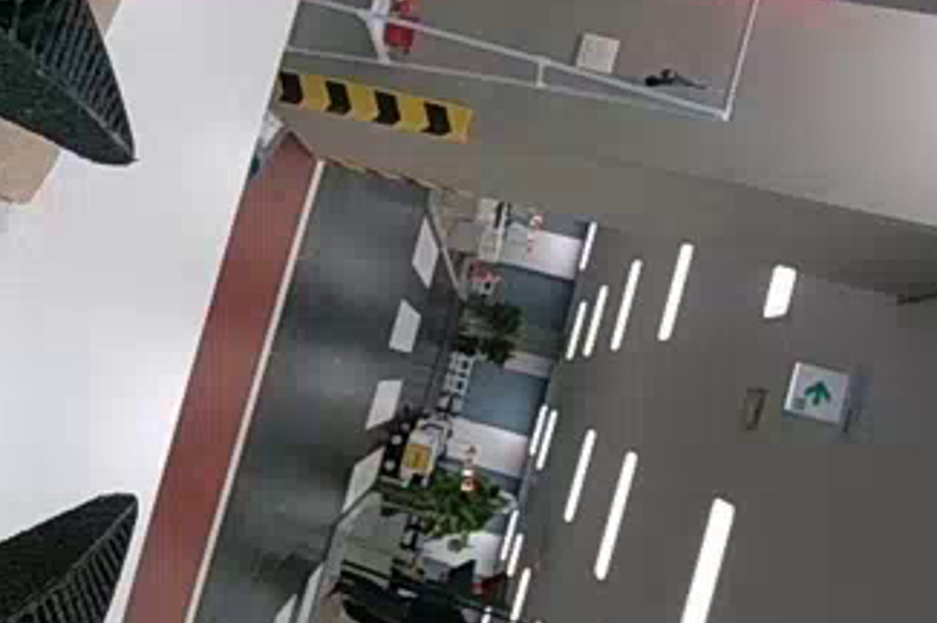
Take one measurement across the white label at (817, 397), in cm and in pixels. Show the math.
Physical span ≈ 20.7 cm
Opposite edges: (813, 415), (824, 370)
Span in the image = √((824 − 813)² + (415 − 370)²) = 46 px
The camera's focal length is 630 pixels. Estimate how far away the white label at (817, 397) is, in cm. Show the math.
Distance from the camera = focal length × physical span / span in the image = 630 × 20.7 / 46 = 283.5 cm
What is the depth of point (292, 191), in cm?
296.8
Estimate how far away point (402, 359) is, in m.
7.80
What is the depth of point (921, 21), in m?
1.99
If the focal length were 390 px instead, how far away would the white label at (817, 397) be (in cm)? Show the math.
Distance from the camera = focal length × physical span / span in the image = 390 × 20.7 / 46 = 175.5 cm
